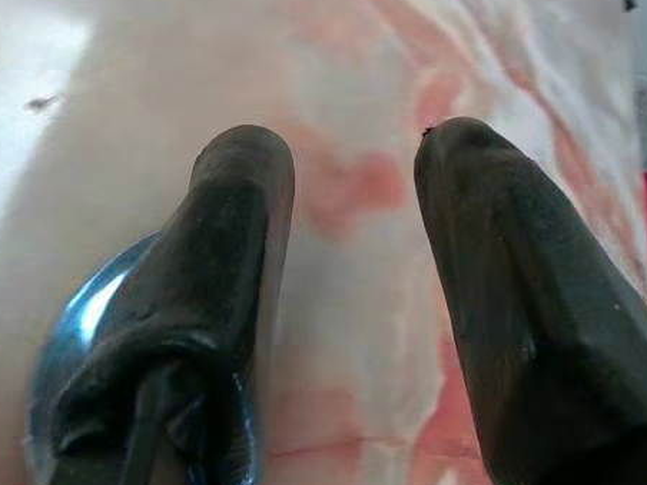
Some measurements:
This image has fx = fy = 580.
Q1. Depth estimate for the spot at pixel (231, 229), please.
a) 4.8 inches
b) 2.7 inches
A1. b) 2.7 inches

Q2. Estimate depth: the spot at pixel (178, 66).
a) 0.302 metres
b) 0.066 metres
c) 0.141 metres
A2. c) 0.141 metres

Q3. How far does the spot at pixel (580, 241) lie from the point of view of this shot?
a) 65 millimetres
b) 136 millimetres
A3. a) 65 millimetres

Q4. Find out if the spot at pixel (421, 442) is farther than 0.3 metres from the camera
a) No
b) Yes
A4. a) No

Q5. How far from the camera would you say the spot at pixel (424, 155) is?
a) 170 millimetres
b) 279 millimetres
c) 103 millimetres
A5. c) 103 millimetres

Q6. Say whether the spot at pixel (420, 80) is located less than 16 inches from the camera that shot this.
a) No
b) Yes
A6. b) Yes

